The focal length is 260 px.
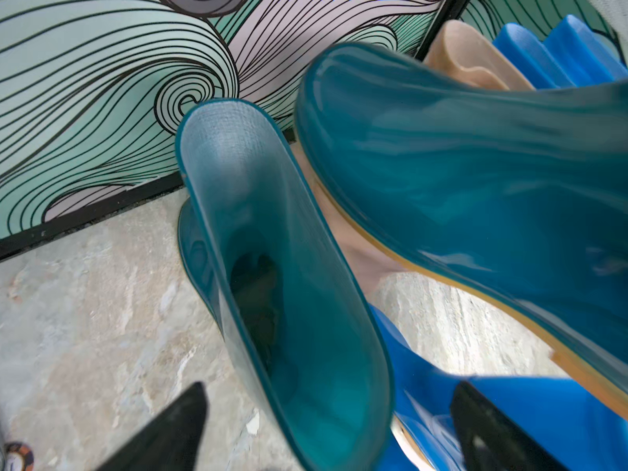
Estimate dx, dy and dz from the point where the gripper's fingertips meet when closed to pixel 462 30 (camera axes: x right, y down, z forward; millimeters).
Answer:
(115, -207, 115)

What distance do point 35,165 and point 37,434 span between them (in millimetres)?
259

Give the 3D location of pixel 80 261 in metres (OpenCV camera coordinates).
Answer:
(-0.282, 0.029, 0.338)

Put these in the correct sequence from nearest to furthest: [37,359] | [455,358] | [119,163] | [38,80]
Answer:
[38,80] < [37,359] < [119,163] < [455,358]

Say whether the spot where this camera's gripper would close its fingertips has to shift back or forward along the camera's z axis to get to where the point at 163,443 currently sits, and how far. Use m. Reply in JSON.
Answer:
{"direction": "back", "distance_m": 0.023}

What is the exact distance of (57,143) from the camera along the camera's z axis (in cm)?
30.2

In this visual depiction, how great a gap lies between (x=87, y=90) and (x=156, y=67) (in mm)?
68

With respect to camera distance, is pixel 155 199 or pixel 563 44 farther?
pixel 155 199

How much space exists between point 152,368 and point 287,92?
40.8 centimetres

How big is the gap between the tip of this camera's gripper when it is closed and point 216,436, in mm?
286

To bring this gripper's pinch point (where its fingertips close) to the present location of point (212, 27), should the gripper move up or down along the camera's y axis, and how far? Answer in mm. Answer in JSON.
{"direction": "up", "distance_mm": 267}

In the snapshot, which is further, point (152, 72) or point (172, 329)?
point (172, 329)

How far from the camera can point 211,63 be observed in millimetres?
333

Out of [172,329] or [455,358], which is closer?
[172,329]

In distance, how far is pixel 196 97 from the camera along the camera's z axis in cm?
35.6

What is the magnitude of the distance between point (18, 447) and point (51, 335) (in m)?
0.10

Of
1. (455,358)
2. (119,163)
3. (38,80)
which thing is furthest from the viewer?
(455,358)

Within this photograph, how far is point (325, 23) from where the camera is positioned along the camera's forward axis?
37.9 cm

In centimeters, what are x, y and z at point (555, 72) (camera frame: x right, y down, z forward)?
(21.4, -13.5, 22.3)

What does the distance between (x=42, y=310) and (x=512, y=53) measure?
0.54m

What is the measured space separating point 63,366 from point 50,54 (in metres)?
0.29

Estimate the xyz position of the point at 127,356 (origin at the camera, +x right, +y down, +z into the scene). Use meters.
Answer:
(-0.212, 0.130, 0.313)

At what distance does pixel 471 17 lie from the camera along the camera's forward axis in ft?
1.53

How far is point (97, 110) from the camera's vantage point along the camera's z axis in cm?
30.1

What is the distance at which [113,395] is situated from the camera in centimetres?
29.8

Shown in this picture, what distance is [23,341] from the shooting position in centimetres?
30.1

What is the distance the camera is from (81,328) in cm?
31.5
